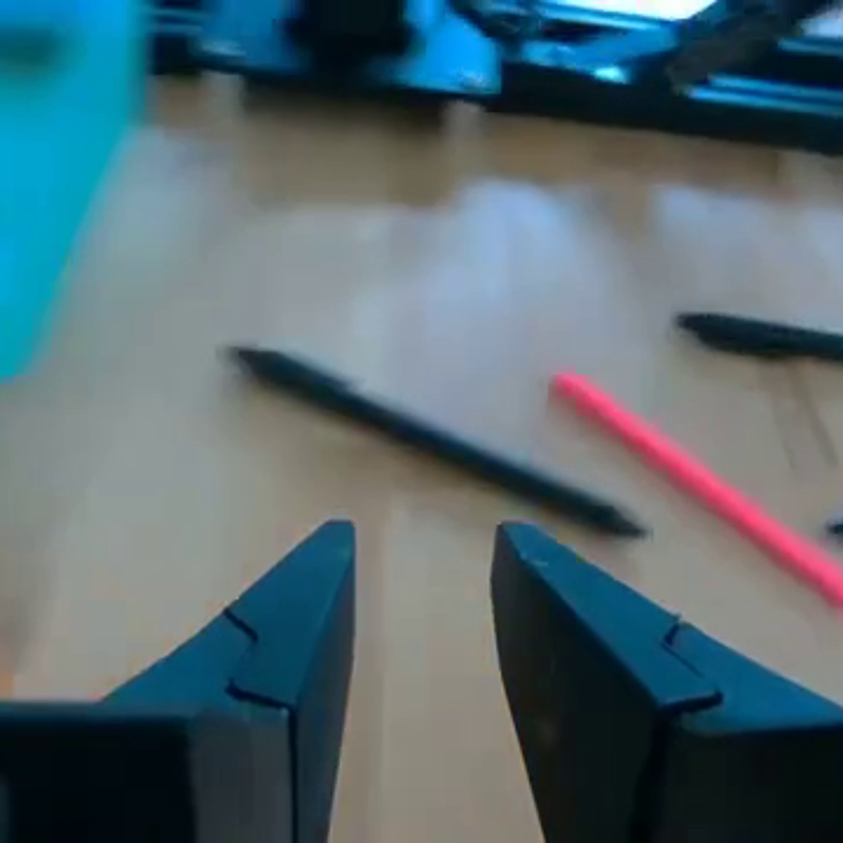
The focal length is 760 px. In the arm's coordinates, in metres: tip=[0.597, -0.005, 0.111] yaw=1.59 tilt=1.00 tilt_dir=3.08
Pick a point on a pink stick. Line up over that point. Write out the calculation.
Pink stick: pixel (802, 558)
Going straight down, the gripper lands at: (359, 737)
Offset right in the image ≈ 0.128 m
Offset up in the image ≈ 0.050 m
Image right, in the arm's axes = (cos(yaw), sin(yaw)) = (cos(1.59), sin(1.59)) = (-0.019, 1.000)
Image up, in the arm's axes = (-sin(yaw), cos(yaw)) = (-1.000, -0.019)
Move = offset right × image right + offset up × image up = 0.128 × (-0.019, 1.000) + 0.050 × (-1.000, -0.019) = (-0.052, 0.127) m
Target = tip + move = (0.597, -0.005) + (-0.052, 0.127) = (0.545, 0.122) m
Distance to move = √((-0.052)² + 0.127²) = 0.137 m
Lined up before the move (within 0.02 m)? 0.137 ≥ 0.02, so no
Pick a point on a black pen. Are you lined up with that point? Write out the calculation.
Black pen: pixel (275, 366)
Going straight down, the gripper lands at: (359, 737)
Offset right in the image ≈ -0.027 m
Offset up in the image ≈ 0.108 m
Image right, in the arm's axes = (cos(yaw), sin(yaw)) = (cos(1.59), sin(1.59)) = (-0.019, 1.000)
Image up, in the arm's axes = (-sin(yaw), cos(yaw)) = (-1.000, -0.019)
Move = offset right × image right + offset up × image up = -0.027 × (-0.019, 1.000) + 0.108 × (-1.000, -0.019) = (-0.107, -0.029) m
Target = tip + move = (0.597, -0.005) + (-0.107, -0.029) = (0.490, -0.034) m
Distance to move = √((-0.107)² + (-0.029)²) = 0.111 m
Lined up (within 0.02 m)? 0.111 ≥ 0.02, so no
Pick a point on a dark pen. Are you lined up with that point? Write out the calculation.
Dark pen: pixel (738, 336)
Going straight down, the gripper lands at: (359, 737)
Offset right in the image ≈ 0.131 m
Offset up in the image ≈ 0.132 m
Image right, in the arm's axes = (cos(yaw), sin(yaw)) = (cos(1.59), sin(1.59)) = (-0.019, 1.000)
Image up, in the arm's axes = (-sin(yaw), cos(yaw)) = (-1.000, -0.019)
Move = offset right × image right + offset up × image up = 0.131 × (-0.019, 1.000) + 0.132 × (-1.000, -0.019) = (-0.134, 0.128) m
Target = tip + move = (0.597, -0.005) + (-0.134, 0.128) = (0.463, 0.123) m
Distance to move = √((-0.134)² + 0.128²) = 0.185 m
Lined up (within 0.02 m)? 0.185 ≥ 0.02, so no
